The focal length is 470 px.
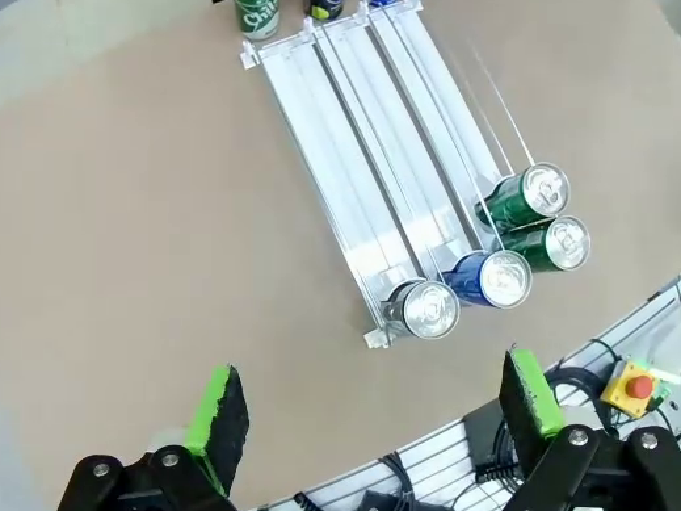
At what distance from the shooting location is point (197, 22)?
53.9 centimetres

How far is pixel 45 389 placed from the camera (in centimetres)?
49.0

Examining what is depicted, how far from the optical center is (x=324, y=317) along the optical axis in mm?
533

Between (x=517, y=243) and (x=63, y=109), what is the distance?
1.866 ft

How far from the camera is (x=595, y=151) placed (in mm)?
584

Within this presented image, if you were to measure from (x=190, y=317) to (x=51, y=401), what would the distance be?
0.713 feet

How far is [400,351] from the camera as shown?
0.539 m

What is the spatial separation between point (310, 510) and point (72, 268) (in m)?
0.478

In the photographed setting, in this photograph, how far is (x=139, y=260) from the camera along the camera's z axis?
515 millimetres

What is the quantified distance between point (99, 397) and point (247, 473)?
0.199 m

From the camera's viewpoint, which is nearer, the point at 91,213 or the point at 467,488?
the point at 91,213

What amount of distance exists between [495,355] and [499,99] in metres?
0.327

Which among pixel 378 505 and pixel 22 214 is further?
pixel 378 505

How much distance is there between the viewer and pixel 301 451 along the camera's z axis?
51.9cm

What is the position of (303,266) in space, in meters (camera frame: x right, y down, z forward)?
(-0.042, 0.012, 0.534)

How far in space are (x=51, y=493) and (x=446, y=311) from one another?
21.22 inches

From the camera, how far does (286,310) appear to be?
1.735 ft

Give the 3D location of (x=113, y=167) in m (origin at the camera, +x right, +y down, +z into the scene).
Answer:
(-0.273, -0.105, 0.518)

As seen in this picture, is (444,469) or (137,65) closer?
(137,65)

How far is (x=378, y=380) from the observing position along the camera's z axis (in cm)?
53.4

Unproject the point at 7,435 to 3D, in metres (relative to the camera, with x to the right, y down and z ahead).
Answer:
(-0.433, 0.233, 0.476)
